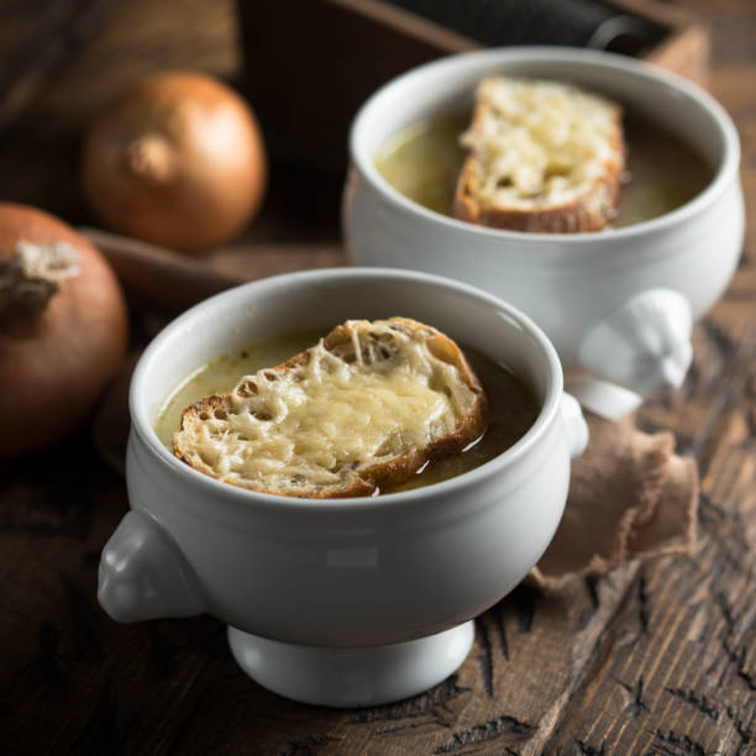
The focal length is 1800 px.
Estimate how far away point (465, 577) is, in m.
0.512
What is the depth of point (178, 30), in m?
0.971
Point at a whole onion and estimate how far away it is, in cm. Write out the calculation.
Location: (176, 162)
Endpoints: (83, 158), (266, 166)
Size in pixels = sqrt((266 - 83)**2 + (166 - 158)**2) = 183 px
Physical size ~ 8.0 cm
Depth = focal length * physical size / size in pixels = 1800 * 8.0 / 183 = 78.7 cm
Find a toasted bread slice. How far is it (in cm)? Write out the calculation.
Location: (339, 414)
Endpoints: (176, 453), (477, 379)
Size in pixels = sqrt((477 - 176)**2 + (453 - 379)**2) = 310 px
Physical size ~ 9.4 cm
Depth = focal length * physical size / size in pixels = 1800 * 9.4 / 310 = 54.6 cm
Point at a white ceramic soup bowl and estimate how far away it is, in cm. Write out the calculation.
Location: (353, 550)
Endpoints: (101, 602), (579, 413)
Size in pixels = sqrt((579 - 101)**2 + (602 - 413)**2) = 514 px
Physical size ~ 14.8 cm
Depth = focal length * physical size / size in pixels = 1800 * 14.8 / 514 = 51.8 cm
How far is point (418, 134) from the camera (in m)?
0.714
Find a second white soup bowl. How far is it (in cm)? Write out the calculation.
Location: (566, 273)
Endpoints: (358, 117), (714, 299)
Size in pixels = sqrt((714 - 358)**2 + (299 - 117)**2) = 400 px
Physical size ~ 13.9 cm
Depth = focal length * physical size / size in pixels = 1800 * 13.9 / 400 = 62.5 cm
